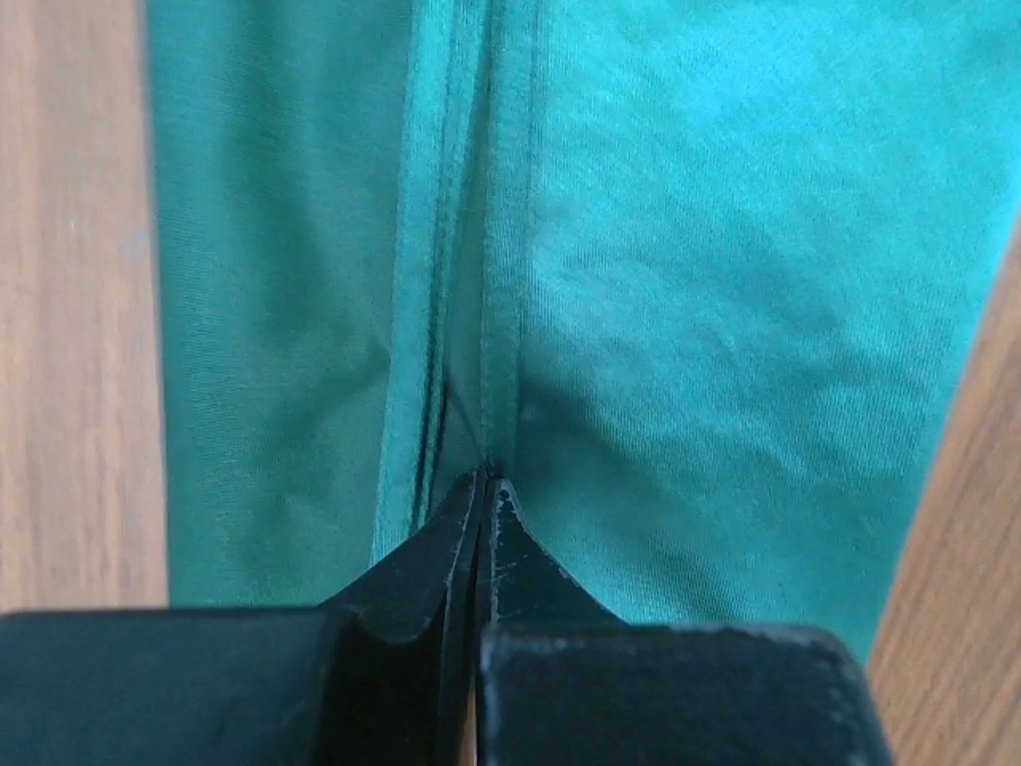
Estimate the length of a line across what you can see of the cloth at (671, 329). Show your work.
Real size ≈ 18.2 cm
Edges: (163, 329), (975, 329)
Size in pixels = 975 - 163 = 812 px
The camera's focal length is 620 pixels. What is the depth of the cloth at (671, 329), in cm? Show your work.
Distance = focal length · real size / size in pixels = 620 · 18.2 / 812 = 13.9 cm
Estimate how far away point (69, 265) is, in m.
0.144
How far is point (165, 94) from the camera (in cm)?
13.0
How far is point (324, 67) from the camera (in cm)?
12.6
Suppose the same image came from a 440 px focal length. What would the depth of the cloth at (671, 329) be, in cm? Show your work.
Distance = focal length · real size / size in pixels = 440 · 18.2 / 812 = 9.9 cm
